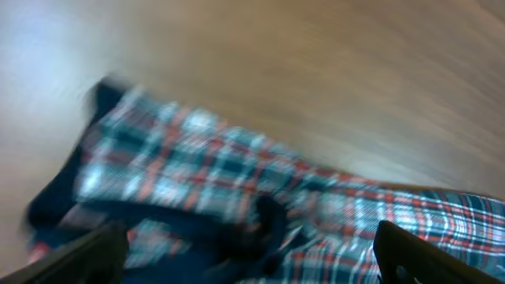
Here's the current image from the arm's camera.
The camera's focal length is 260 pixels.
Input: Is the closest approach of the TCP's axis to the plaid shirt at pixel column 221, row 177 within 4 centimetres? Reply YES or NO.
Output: NO
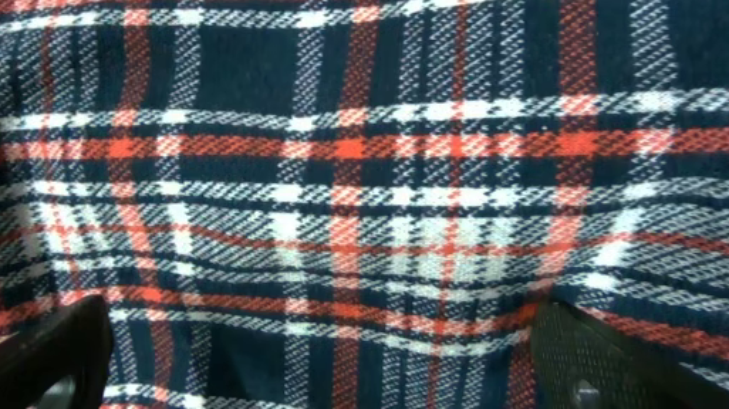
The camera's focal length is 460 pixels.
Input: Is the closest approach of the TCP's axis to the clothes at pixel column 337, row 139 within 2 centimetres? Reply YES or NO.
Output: NO
